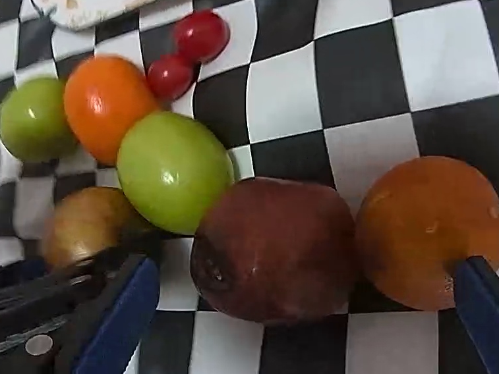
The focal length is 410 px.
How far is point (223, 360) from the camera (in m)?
0.175
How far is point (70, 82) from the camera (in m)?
0.198
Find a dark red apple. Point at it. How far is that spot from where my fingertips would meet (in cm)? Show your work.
Where the fingertips would meet: pixel (308, 261), depth ≈ 12.9 cm
Dark red apple: pixel (275, 249), depth ≈ 13.7 cm
Ahead = object depth − fingertip depth = 13.7 − 12.9 = 0.8 cm
Right of the fingertips ≈ -1.1 cm
Down from the fingertips ≈ -0.2 cm
Straight-line distance = √(ahead² + right² + down²) = √(0.8² + (-1.1)² + (-0.2)²) = 1.4 cm
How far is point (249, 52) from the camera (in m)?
0.208
